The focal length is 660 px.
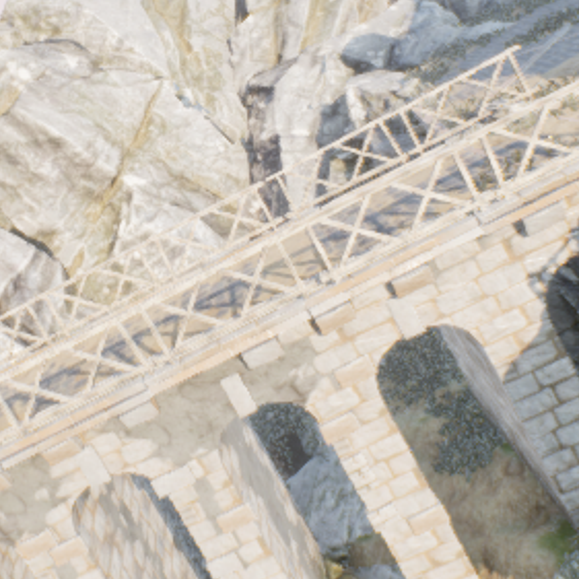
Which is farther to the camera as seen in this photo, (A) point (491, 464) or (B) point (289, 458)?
(B) point (289, 458)

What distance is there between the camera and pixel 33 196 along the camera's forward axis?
25.4 meters

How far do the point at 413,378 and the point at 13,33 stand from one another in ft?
77.0

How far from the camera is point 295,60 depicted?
28055 mm

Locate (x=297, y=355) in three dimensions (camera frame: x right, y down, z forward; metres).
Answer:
(0.04, 1.02, 11.88)

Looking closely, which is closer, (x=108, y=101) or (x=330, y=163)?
(x=330, y=163)

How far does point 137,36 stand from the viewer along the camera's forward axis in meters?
28.7

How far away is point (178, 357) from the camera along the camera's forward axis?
1173 centimetres

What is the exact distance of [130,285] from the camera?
26.1 metres

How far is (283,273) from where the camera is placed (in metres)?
13.0

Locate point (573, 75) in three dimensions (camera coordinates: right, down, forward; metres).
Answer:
(6.19, -4.89, 15.61)

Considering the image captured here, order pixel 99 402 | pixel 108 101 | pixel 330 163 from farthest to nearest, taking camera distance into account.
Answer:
pixel 108 101, pixel 330 163, pixel 99 402

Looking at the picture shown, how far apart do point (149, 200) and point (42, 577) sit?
16164 mm

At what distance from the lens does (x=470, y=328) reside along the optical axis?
12092 millimetres

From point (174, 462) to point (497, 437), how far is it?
7.57 m

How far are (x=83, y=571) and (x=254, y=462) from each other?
4.10 metres

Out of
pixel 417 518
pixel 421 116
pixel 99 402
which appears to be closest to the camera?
pixel 99 402

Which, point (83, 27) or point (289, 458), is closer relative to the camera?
point (289, 458)

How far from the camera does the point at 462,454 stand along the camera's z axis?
668 inches

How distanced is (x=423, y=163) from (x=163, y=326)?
5944 mm

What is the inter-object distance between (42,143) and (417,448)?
1766cm

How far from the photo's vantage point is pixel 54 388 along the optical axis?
13.1 m

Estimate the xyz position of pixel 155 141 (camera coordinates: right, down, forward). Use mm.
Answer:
(-5772, -6401, 27455)
